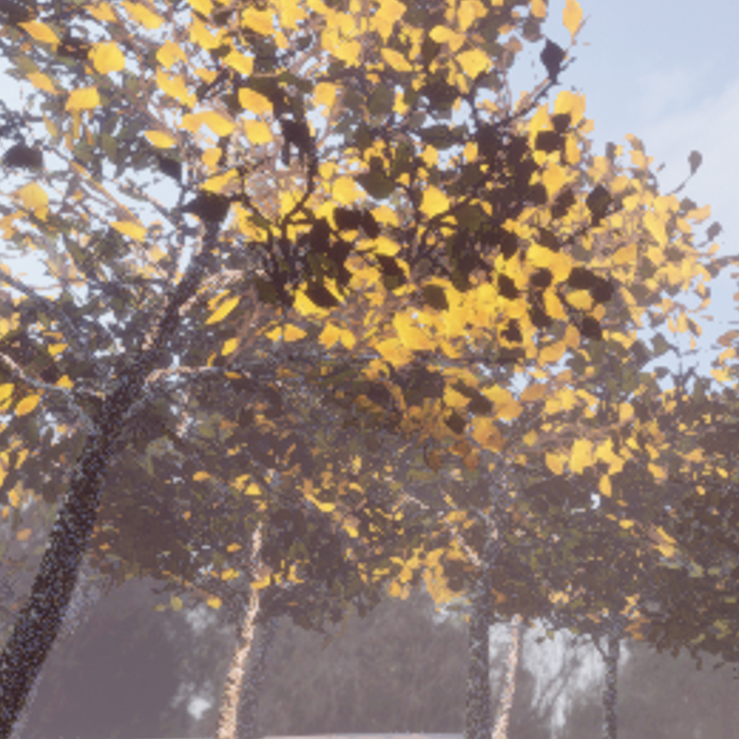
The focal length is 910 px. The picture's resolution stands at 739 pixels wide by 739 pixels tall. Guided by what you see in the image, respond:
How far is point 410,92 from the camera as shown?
20247 millimetres

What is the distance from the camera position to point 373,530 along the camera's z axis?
47.7 m

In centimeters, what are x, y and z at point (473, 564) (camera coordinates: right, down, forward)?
(554, 934, 4700)

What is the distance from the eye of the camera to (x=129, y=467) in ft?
151

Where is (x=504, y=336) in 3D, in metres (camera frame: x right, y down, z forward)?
(3.62, -0.95, 23.54)

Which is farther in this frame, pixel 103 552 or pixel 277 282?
pixel 103 552

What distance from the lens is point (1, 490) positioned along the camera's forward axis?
162 feet

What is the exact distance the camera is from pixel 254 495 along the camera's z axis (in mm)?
45707

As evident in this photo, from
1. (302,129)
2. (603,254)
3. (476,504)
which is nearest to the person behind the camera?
(302,129)

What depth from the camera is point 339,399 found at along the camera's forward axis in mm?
30270

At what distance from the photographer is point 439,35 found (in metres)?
29.5

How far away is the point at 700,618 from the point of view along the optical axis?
119 ft

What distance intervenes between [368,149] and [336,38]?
855cm

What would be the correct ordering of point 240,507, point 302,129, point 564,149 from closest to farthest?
point 302,129, point 564,149, point 240,507

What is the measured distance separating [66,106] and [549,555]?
3713 centimetres

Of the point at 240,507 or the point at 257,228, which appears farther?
the point at 240,507

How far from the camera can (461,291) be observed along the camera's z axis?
21679 millimetres

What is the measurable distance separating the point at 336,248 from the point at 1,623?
5318 centimetres

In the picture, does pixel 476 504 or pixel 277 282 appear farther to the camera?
pixel 476 504

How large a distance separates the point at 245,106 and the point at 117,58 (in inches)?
108

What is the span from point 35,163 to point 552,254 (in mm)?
12037

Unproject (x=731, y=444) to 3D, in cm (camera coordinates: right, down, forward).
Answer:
(1574, 317, 3803)

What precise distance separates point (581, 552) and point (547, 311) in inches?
977
